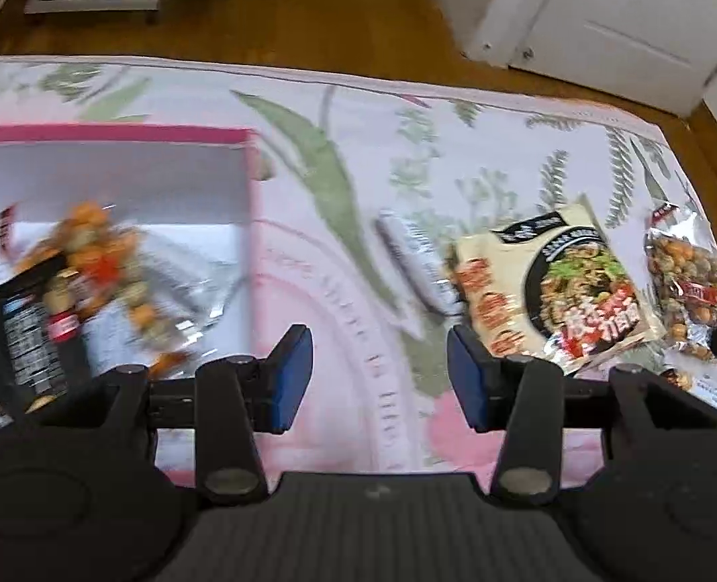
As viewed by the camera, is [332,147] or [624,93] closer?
[332,147]

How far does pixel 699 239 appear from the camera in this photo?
0.476 metres

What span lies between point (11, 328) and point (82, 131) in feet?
0.438

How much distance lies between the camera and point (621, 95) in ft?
4.818

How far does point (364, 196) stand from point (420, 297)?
0.103 m

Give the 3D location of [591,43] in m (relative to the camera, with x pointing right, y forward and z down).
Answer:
(0.714, 1.269, -0.733)

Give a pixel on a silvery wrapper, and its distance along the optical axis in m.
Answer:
(411, 262), 0.381 m

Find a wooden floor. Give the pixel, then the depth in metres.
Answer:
(301,5), 1.272 metres

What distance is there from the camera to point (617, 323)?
1.252 ft

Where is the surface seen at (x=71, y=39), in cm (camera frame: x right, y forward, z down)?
(-73.6, 99.3, -60.3)

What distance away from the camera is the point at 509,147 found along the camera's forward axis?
1.643ft

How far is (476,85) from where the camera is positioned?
1288mm

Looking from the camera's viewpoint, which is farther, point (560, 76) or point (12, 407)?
point (560, 76)

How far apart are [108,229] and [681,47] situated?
1.732 meters

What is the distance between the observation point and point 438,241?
42.3cm

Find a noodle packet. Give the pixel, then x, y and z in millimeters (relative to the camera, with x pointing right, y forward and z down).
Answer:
(557, 288), at (159, 382, 1)

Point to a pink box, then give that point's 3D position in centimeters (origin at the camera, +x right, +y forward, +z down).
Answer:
[54,134], at (-19.9, 27.0, -9.4)

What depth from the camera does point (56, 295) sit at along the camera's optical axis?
268 mm

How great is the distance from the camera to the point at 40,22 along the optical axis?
98.5 centimetres

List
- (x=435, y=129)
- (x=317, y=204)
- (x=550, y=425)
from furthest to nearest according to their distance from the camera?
(x=435, y=129) → (x=317, y=204) → (x=550, y=425)

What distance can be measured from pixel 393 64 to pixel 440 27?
0.959 feet

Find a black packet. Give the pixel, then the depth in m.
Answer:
(12, 342), 0.256 m
